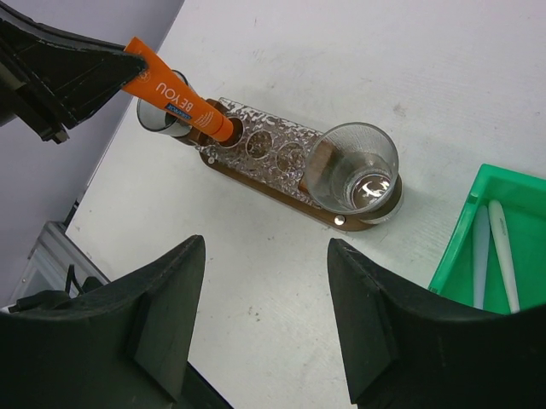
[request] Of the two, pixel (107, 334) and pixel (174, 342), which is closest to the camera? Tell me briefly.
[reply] Pixel (107, 334) is the nearer one.
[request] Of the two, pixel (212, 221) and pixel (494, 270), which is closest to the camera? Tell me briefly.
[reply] Pixel (494, 270) is the nearer one.
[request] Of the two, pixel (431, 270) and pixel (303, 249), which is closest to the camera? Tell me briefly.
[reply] Pixel (431, 270) is the nearer one.
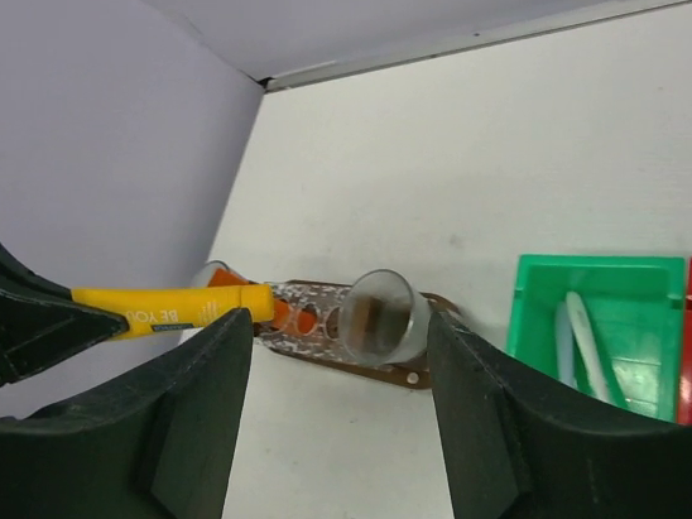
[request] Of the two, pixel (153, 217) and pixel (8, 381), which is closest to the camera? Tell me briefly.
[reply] Pixel (8, 381) is the nearer one.
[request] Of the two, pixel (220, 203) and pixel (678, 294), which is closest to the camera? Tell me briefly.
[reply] Pixel (678, 294) is the nearer one.
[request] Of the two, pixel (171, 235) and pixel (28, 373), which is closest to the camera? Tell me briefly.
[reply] Pixel (28, 373) is the nearer one.
